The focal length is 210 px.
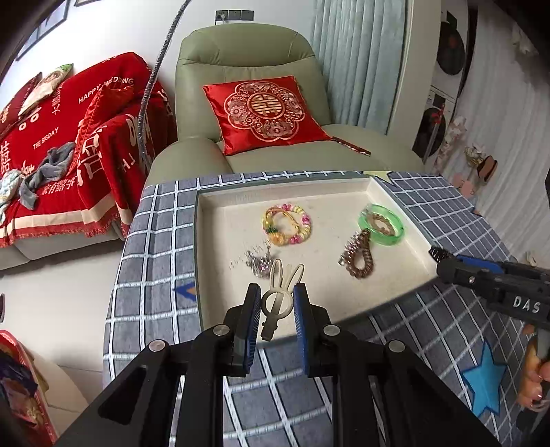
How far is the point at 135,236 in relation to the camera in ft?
0.812

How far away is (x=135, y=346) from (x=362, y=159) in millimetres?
753

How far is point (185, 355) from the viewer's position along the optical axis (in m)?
0.066

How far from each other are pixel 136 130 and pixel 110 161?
10.46 inches

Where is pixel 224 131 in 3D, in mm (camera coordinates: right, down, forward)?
(-193, -375, 687)

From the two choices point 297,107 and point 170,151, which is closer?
point 170,151

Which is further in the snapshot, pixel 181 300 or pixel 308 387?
pixel 181 300

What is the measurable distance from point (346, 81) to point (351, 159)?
653mm

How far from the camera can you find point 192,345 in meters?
0.066

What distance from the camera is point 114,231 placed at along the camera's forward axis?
2.332 feet

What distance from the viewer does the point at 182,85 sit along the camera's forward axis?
2.329 feet

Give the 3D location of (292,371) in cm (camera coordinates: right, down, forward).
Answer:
(1.3, 12.0, 15.9)

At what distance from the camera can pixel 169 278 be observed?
0.216 m

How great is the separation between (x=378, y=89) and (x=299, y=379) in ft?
3.647

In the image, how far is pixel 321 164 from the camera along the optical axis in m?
0.609

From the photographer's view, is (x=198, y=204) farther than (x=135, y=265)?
Yes

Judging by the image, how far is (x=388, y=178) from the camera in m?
0.414
